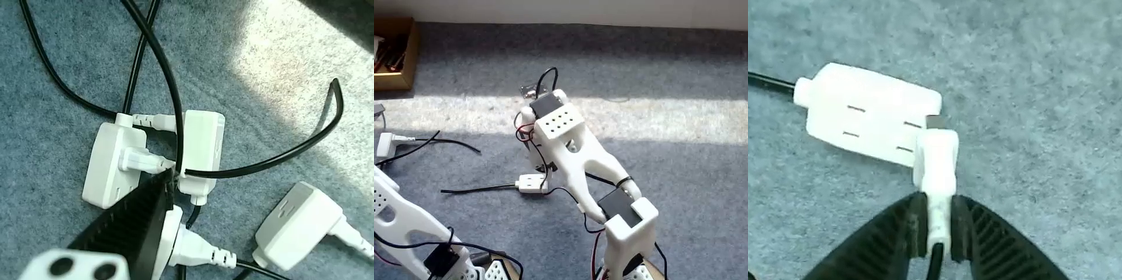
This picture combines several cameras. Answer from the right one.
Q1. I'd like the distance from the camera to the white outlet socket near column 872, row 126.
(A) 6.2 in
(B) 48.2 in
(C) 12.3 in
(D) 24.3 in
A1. A

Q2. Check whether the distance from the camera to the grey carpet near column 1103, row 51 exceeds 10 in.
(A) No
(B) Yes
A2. A

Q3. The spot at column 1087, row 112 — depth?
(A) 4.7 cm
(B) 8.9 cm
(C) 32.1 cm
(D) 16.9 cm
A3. D

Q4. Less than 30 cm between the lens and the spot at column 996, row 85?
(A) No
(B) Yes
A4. B

